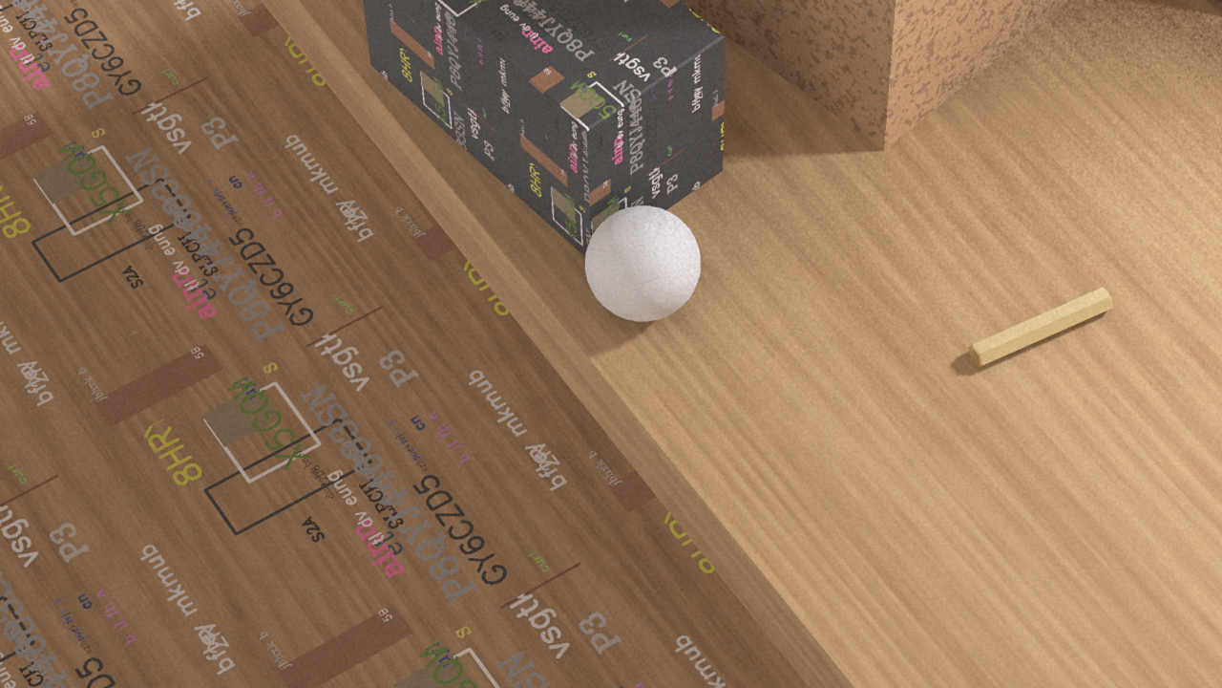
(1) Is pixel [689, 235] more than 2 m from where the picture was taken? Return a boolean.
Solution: False
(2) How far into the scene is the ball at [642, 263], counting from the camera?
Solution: Around 1.074 m
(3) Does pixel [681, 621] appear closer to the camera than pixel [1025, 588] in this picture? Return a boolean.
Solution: False
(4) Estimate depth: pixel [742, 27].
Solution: Around 1.169 m
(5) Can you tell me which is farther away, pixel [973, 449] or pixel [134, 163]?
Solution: Pixel [134, 163]
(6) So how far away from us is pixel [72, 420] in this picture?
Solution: Around 2.022 m
